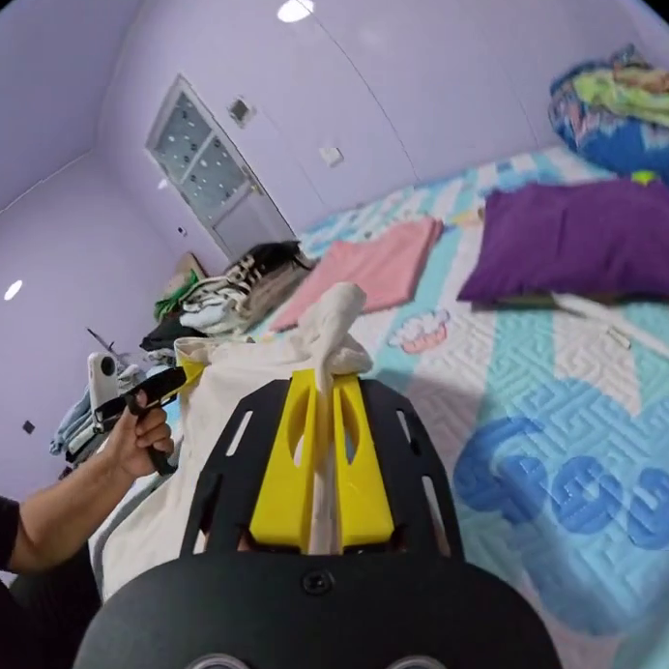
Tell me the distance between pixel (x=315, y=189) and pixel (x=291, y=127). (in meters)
0.398 m
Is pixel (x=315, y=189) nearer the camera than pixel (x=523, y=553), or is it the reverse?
Pixel (x=523, y=553)
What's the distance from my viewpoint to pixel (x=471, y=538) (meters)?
0.135 m
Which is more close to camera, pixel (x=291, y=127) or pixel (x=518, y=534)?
Pixel (x=518, y=534)
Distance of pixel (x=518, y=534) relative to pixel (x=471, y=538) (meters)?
0.032 m
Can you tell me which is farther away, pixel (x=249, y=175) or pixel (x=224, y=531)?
Pixel (x=249, y=175)
